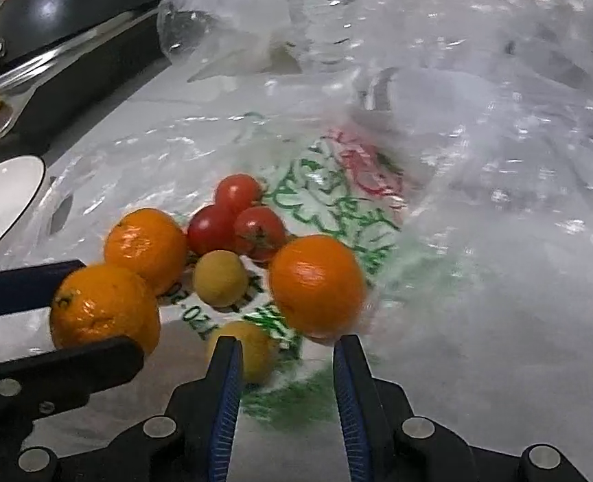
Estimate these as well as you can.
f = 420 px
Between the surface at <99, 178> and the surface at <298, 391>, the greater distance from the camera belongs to the surface at <99, 178>.
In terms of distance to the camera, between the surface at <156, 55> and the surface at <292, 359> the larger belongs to the surface at <156, 55>.
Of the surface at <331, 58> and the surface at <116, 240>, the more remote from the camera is the surface at <331, 58>.
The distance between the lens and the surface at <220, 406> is 8.7 cm.
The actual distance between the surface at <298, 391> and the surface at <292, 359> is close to 1.6 cm.
